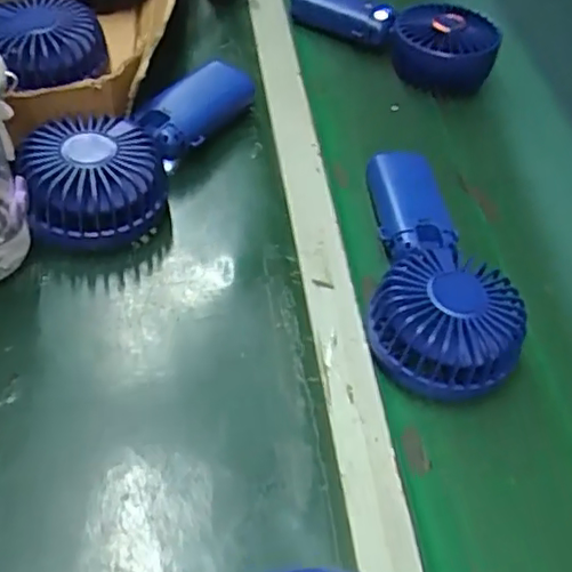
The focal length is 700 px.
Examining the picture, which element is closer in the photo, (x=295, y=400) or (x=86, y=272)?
(x=295, y=400)

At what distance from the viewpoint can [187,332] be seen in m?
0.39

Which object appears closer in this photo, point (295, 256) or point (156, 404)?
point (156, 404)

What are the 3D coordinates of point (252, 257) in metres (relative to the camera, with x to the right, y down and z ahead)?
(-0.020, -0.018, 0.428)

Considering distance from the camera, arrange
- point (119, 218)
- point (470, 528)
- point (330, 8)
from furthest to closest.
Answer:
point (330, 8)
point (119, 218)
point (470, 528)

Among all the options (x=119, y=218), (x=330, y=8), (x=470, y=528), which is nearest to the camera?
(x=470, y=528)

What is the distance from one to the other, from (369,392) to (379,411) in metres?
0.01

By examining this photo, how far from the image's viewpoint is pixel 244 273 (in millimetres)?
422

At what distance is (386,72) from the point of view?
0.58 meters

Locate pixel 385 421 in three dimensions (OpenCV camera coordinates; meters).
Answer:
(0.054, 0.073, 0.377)

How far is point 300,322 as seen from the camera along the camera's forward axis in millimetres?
402

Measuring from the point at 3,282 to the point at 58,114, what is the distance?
110 millimetres

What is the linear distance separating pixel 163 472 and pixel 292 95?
33.2 centimetres

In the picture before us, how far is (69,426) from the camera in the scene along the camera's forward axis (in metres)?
0.36

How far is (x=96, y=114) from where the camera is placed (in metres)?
0.44

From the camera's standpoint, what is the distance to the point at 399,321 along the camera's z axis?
0.38 m

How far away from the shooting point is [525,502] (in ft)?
1.20

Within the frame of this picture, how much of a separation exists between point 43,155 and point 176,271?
0.329 feet

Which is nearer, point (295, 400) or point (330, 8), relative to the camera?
point (295, 400)

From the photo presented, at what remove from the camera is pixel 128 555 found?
0.32 m

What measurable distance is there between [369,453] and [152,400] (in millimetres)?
117

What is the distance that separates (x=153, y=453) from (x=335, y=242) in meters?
0.18

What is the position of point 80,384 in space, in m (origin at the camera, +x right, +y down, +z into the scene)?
(-0.108, 0.051, 0.371)
